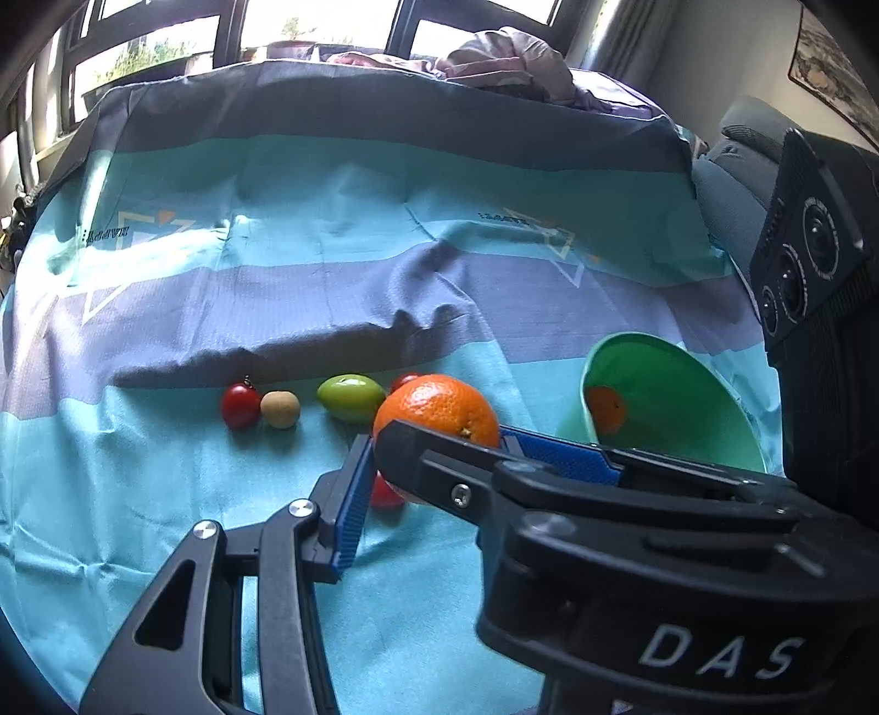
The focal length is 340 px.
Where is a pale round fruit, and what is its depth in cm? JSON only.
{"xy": [279, 408], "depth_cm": 19.6}
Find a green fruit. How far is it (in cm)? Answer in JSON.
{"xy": [352, 398], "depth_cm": 20.6}
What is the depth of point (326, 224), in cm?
36.2
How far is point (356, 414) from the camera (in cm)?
20.6
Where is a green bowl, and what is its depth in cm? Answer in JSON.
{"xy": [682, 413], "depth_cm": 25.7}
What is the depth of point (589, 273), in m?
0.45
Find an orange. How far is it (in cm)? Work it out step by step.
Location: (440, 403)
Endpoints: (382, 403), (494, 413)
Span in the image = sqrt((494 - 382)^2 + (413 - 403)^2) = 112 px
Physical span ≈ 3.7 cm
Depth = focal length * physical span / span in the image = 340 * 3.7 / 112 = 11.2 cm
